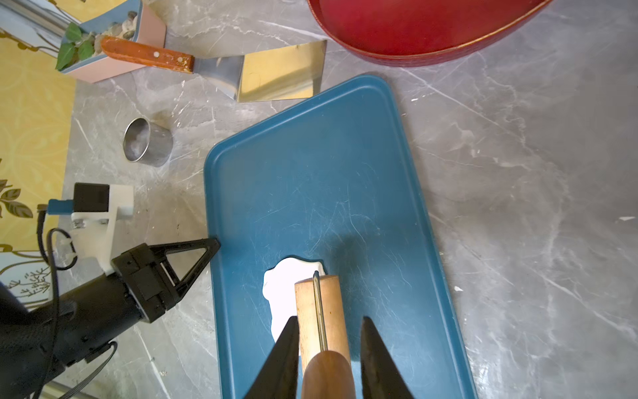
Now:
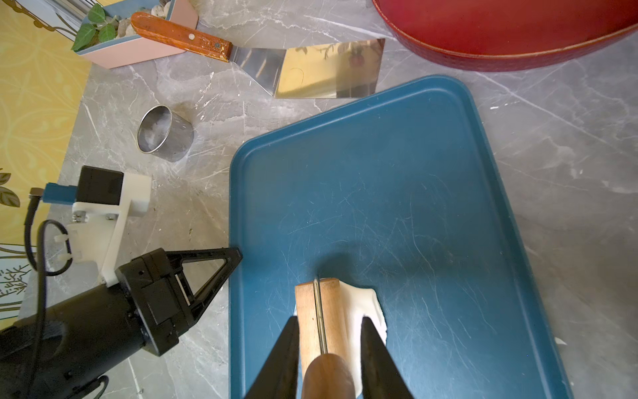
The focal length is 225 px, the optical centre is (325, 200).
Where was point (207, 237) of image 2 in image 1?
[192, 230]
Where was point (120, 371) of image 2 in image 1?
[133, 344]
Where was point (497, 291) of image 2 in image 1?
[412, 255]
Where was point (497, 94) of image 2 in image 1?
[416, 87]
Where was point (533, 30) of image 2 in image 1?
[445, 26]
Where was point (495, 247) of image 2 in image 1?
[411, 220]
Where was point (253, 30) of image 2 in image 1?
[215, 37]
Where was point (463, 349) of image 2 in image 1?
[387, 301]
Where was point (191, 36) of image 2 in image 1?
[156, 54]
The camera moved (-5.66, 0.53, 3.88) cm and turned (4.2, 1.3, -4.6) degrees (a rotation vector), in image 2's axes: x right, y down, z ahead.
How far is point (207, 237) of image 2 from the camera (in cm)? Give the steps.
In image 1: (192, 230)
Lens distortion: small
Without the rotation = (192, 230) rotated by (-4.2, -1.3, 4.6) degrees = (181, 236)
Shift in x = 181 - 207 = -26 px
Pixels from centre = 181 - 325 = -144 px
Depth = (focal length * move right - pixels from centre * move ahead) / shift = (225 * (-5.66) - (-144) * 3.88) / (-26) = (-1273.5 - (-558.72)) / (-26) = -714.78 / (-26) = 27.5 cm
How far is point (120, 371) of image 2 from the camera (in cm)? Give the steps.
In image 1: (133, 344)
Lens distortion: small, but non-square pixels can throw off triangulation
Depth by eye: about 27.0 cm
